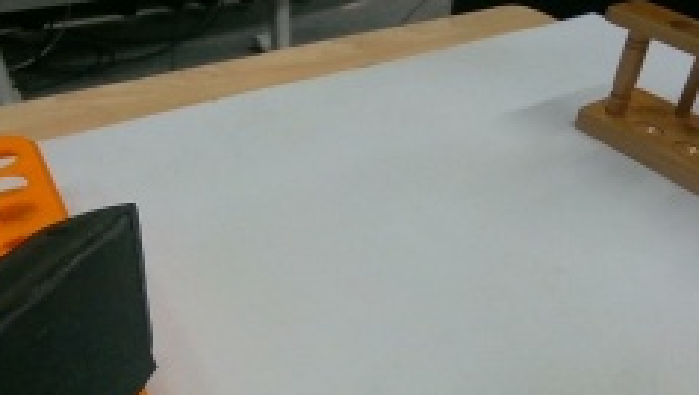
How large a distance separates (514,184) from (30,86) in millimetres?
1700

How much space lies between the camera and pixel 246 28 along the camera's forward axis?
2.155m

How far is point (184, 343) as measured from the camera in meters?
0.269

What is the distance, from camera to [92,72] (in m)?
1.842

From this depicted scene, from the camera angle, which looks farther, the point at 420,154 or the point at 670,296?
the point at 420,154

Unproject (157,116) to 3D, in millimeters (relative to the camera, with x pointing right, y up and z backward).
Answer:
(-121, 52, -421)

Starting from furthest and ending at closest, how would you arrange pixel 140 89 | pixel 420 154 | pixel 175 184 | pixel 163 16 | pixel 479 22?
1. pixel 163 16
2. pixel 479 22
3. pixel 140 89
4. pixel 420 154
5. pixel 175 184

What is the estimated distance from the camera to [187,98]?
1.590ft

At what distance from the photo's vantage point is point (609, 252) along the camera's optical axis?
0.325m

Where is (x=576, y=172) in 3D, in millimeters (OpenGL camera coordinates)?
(141, 16, -386)

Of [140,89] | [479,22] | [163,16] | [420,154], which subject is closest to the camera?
[420,154]

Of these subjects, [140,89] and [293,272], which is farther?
[140,89]

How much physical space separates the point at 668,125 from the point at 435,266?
0.211m

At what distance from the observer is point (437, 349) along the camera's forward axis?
0.270 m

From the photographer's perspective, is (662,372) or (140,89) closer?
(662,372)

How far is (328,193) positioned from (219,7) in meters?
2.074

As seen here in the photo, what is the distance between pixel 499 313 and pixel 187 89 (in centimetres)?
31.3

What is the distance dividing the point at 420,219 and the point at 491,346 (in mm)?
91

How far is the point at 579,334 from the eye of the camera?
0.911 ft

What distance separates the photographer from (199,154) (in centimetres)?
38.7

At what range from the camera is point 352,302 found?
0.957ft

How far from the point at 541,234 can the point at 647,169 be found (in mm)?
110

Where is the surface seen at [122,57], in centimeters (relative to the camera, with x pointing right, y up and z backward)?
(-65.8, 40.9, -193.0)
